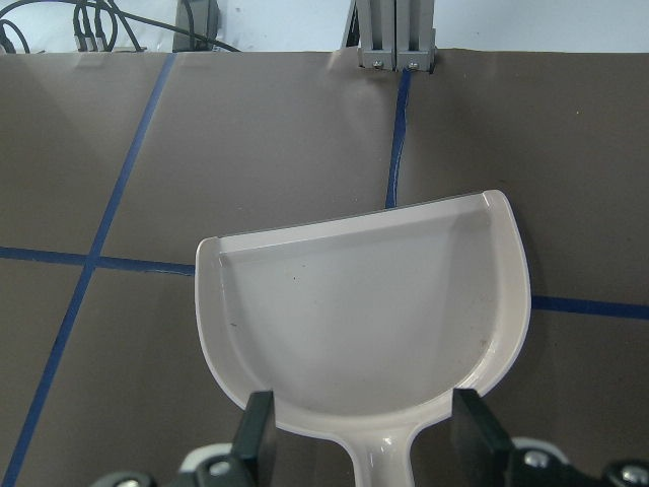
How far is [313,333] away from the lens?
34.4 cm

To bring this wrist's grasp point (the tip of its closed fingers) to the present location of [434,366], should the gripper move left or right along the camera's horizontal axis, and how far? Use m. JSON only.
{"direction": "right", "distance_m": 0.062}

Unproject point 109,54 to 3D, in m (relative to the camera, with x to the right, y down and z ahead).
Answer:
(-0.236, -0.205, 0.511)

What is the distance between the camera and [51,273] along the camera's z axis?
15.73 inches

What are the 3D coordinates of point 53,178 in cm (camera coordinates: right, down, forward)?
(-25.9, -6.2, 44.6)

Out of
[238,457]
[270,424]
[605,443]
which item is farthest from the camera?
[605,443]

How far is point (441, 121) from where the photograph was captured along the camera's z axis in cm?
40.9

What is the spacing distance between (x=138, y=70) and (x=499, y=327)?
1.409 ft

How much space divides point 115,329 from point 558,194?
360mm

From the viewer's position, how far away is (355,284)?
1.167 feet

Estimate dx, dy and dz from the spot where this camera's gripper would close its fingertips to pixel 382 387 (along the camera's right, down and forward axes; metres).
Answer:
(0.026, 0.040, 0.161)

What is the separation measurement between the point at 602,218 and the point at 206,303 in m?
0.301

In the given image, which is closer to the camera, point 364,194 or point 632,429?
point 632,429

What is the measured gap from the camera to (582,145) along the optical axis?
37.9 centimetres

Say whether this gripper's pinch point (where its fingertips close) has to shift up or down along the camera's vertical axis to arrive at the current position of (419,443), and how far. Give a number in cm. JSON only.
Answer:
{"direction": "down", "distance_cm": 7.1}

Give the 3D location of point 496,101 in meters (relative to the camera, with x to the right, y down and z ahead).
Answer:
(0.147, -0.123, 0.409)

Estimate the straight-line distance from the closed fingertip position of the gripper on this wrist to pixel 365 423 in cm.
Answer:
13.6

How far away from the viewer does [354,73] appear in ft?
1.464

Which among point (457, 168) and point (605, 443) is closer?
point (605, 443)

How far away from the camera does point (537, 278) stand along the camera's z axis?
1.112 ft

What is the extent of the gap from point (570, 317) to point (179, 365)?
0.280 m

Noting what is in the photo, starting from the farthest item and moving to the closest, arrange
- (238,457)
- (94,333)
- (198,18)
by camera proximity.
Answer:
(198,18)
(94,333)
(238,457)

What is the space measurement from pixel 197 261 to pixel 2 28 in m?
0.504

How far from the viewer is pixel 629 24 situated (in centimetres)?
51.9

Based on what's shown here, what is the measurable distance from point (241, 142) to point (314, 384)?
0.227m

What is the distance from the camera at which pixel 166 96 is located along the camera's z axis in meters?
0.470

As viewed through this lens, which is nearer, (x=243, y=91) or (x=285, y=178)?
(x=285, y=178)
